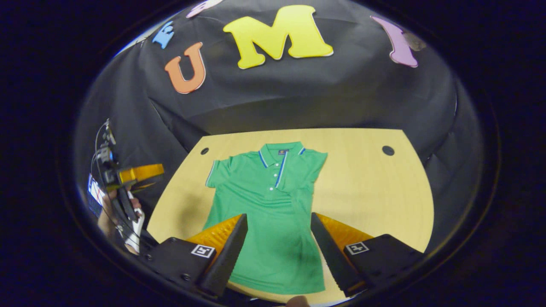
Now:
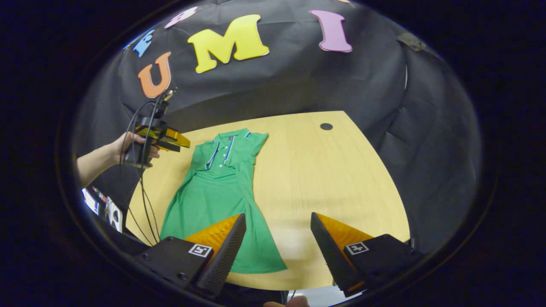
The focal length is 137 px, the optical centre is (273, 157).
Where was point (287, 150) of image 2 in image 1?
[349, 178]
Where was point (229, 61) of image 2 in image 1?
[282, 58]
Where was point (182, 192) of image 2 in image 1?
[223, 214]
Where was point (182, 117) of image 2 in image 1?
[221, 118]
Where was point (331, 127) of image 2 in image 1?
[392, 151]
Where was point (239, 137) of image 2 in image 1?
[292, 152]
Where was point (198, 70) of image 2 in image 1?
[241, 65]
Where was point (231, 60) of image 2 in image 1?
[284, 57]
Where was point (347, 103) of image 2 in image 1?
[407, 122]
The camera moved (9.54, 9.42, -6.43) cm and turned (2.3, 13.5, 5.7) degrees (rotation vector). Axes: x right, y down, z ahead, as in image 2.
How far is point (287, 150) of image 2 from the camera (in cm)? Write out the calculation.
Match in image 1: (349, 178)
Lens distortion: too large to triangulate
Estimated depth: about 46.0 cm
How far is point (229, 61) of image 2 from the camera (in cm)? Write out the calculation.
Match in image 1: (282, 58)
Lens distortion: too large to triangulate
Estimated depth: about 41.2 cm
